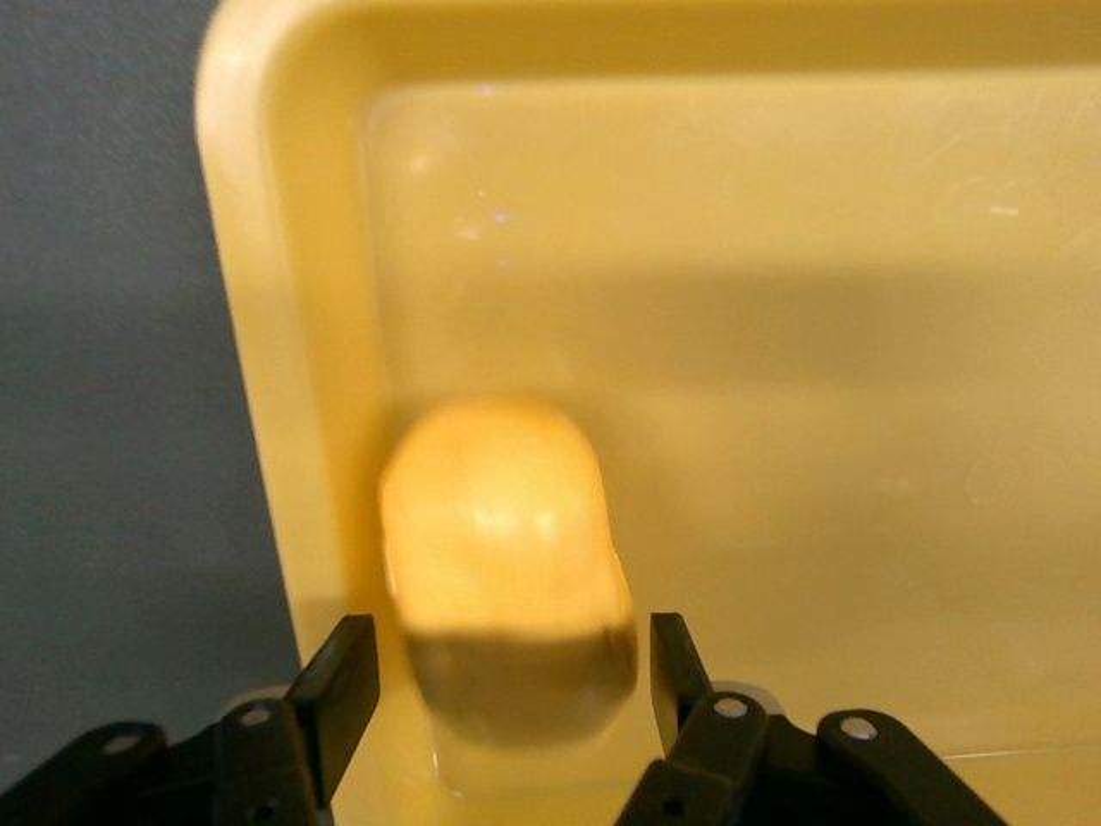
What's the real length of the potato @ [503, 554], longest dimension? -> Roughly 8.4 cm
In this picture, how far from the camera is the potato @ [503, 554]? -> Roughly 14.3 cm
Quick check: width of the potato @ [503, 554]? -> Roughly 5.2 cm
